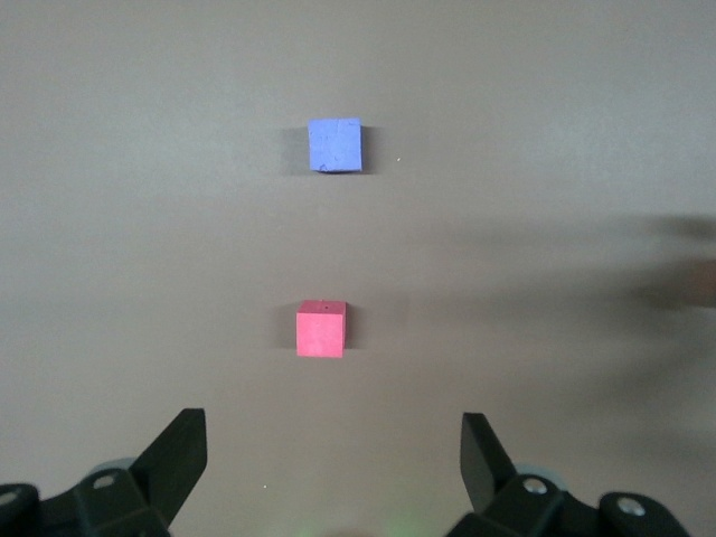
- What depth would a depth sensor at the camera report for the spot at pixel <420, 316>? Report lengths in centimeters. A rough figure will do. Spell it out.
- sixty-one centimetres
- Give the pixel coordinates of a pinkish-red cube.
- <321, 329>
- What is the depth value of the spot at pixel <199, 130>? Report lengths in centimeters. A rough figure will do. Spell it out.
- fifty-seven centimetres
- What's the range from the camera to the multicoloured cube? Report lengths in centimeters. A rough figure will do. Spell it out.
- no multicoloured cube in view
